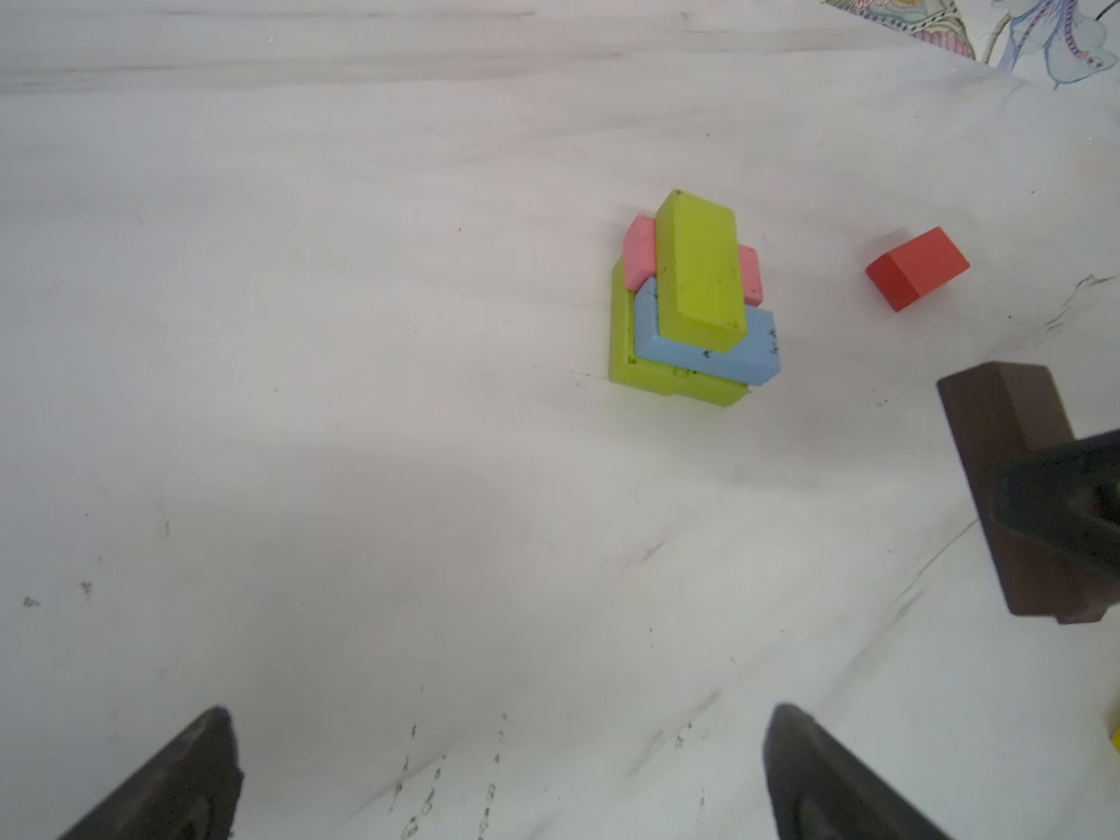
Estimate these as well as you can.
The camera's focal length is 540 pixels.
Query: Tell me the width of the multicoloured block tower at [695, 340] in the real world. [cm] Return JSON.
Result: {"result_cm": 6.5}
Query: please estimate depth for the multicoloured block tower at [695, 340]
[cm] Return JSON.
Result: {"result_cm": 21.2}
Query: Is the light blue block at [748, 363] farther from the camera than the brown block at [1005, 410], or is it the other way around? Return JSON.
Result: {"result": "light blue block"}
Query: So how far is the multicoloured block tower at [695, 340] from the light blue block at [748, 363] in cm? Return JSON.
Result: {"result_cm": 3.0}
